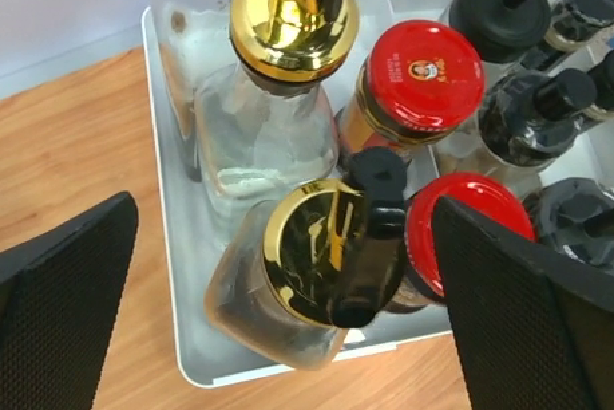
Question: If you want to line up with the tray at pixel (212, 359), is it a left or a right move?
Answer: left

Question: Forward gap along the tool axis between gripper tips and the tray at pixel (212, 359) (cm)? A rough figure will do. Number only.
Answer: 3

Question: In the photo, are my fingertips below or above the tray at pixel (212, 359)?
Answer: above

